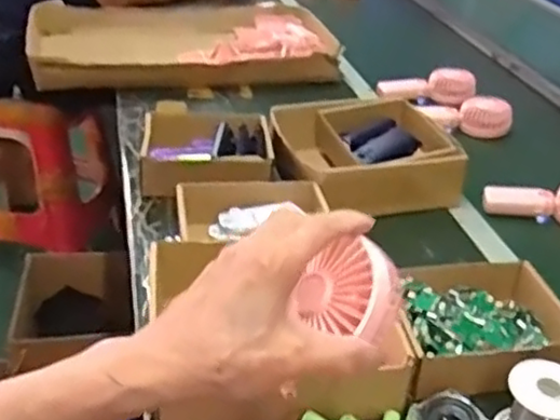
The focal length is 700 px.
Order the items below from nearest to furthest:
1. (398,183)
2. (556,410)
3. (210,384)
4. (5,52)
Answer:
(210,384) < (556,410) < (398,183) < (5,52)

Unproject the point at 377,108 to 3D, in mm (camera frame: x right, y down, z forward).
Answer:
(138, -143, 1004)

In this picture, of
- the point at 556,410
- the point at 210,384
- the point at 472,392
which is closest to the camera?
the point at 210,384

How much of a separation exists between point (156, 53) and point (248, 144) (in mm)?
510

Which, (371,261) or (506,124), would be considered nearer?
(371,261)

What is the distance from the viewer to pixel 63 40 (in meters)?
1.342

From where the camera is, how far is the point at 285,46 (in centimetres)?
126.4

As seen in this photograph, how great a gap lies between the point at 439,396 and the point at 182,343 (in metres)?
0.300

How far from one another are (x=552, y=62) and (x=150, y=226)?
1.711 metres

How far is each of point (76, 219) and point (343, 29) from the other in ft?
2.613

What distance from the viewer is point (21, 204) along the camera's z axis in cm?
201.5

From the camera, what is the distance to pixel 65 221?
178.6 centimetres

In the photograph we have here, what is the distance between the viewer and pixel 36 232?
5.878ft

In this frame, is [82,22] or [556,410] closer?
[556,410]

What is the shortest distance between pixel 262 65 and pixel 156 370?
89.9 centimetres

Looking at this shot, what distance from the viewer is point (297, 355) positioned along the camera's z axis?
0.359m

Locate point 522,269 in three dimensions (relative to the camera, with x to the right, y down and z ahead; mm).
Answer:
(249, 60, 700)

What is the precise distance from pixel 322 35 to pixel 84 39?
1.409 feet

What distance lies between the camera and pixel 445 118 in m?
1.121

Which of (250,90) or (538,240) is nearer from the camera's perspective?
(538,240)

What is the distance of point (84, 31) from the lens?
1361mm

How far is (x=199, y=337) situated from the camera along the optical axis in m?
0.350

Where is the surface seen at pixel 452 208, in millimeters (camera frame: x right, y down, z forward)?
(220, -2, 886)
